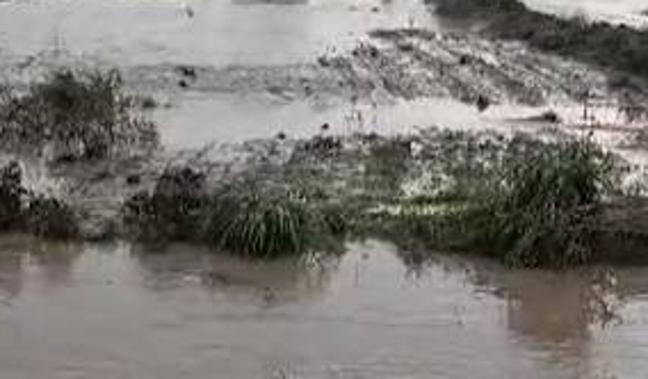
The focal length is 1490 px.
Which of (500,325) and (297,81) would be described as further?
(297,81)

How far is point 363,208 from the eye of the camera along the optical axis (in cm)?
1241

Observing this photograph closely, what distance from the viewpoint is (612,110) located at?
1855 cm

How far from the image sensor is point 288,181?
44.4ft

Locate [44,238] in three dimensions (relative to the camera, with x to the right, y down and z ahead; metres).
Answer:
(-2.22, 0.39, 11.74)

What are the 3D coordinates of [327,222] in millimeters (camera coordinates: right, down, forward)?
(24, 258, 11711)

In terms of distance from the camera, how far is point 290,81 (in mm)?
21498

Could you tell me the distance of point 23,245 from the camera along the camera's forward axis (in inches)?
456

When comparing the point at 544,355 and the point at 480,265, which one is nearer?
the point at 544,355

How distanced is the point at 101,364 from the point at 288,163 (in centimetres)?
594

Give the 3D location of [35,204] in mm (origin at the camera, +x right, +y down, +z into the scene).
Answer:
(-2346, 123, 11994)

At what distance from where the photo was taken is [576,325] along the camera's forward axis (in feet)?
32.3

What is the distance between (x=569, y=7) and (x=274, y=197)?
77.8 feet

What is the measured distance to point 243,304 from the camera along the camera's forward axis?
33.2 feet

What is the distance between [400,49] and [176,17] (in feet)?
28.9

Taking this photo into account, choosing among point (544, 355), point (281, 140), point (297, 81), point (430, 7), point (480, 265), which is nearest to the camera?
point (544, 355)

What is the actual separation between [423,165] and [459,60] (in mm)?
9320

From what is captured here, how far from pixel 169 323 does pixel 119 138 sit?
21.4ft

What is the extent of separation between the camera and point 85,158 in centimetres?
1483

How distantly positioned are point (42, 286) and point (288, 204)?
6.73 ft

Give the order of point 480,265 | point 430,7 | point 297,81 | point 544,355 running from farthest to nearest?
point 430,7 > point 297,81 > point 480,265 > point 544,355

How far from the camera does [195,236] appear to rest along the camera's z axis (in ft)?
38.0

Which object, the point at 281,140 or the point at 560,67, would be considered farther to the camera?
the point at 560,67
